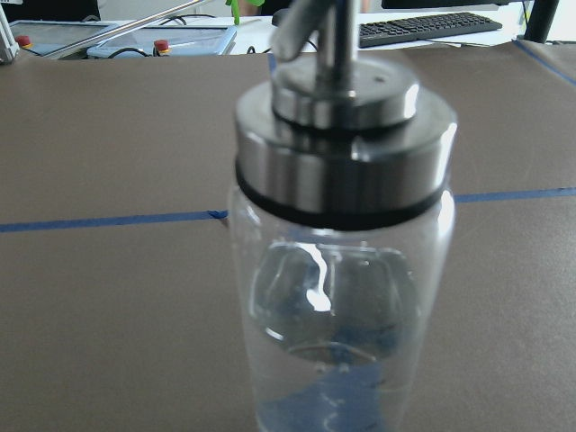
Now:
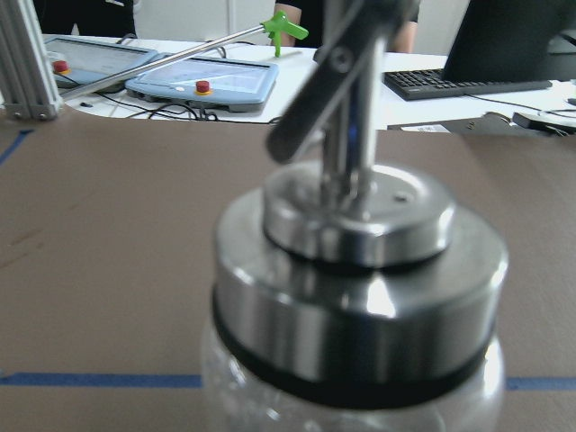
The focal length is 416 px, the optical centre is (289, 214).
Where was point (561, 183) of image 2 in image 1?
[493, 75]
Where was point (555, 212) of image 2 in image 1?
[486, 94]
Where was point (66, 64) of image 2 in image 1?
[28, 38]
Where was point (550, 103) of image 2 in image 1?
[499, 41]
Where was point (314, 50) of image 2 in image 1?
[271, 17]
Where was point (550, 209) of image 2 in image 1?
[481, 92]
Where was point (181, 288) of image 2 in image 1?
[129, 164]
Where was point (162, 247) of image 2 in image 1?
[112, 139]
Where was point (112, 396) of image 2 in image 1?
[62, 233]
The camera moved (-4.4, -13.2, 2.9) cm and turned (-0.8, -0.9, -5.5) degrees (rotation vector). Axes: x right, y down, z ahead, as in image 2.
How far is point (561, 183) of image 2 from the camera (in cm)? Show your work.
Match in image 1: (493, 75)
Lens distortion: small
Corrected for the turn = (493, 75) rotated by (0.8, 0.9, 5.5) degrees = (515, 88)
Shift in y = 88 - 183 = -95 px
Pixels from centre = 88 - 214 = -126 px
Depth = (focal length * move down - pixels from centre * move ahead) / shift = (416 * (-13.2) - (-126) * 2.9) / (-95) = (-5491.2 - (-365.4)) / (-95) = -5125.8 / (-95) = 54.0 cm
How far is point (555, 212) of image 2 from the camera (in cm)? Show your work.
Match in image 1: (486, 94)
Lens distortion: small
Corrected for the turn = (486, 94) rotated by (0.8, 0.9, 5.5) degrees = (506, 107)
Shift in y = 107 - 212 = -105 px
Pixels from centre = 107 - 214 = -107 px
Depth = (focal length * move down - pixels from centre * move ahead) / shift = (416 * (-13.2) - (-107) * 2.9) / (-105) = (-5491.2 - (-310.3)) / (-105) = -5180.9 / (-105) = 49.3 cm
